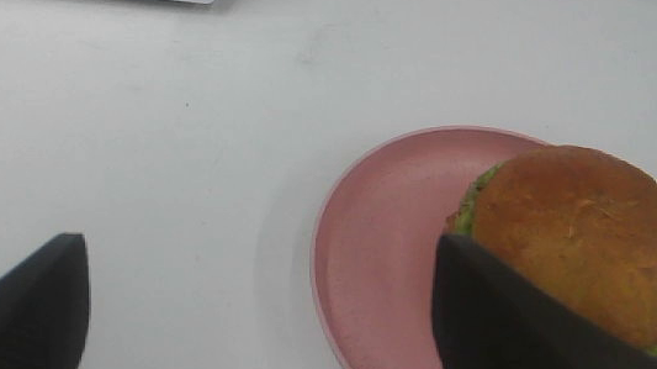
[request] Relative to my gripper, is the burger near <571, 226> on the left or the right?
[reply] Easy: right.
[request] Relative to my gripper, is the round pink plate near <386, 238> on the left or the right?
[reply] Easy: right.
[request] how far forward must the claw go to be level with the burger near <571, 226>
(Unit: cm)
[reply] Around 14.6 centimetres forward.
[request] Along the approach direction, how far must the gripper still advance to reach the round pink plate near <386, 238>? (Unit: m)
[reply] 0.232 metres along the approach axis.
